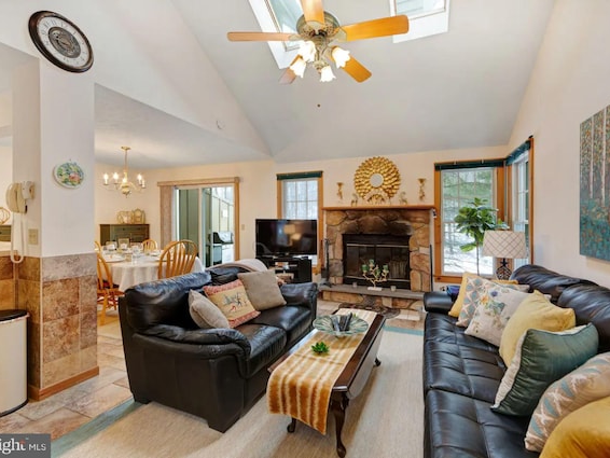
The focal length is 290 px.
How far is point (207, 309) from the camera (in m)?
2.10
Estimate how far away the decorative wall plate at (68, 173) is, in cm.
228.3
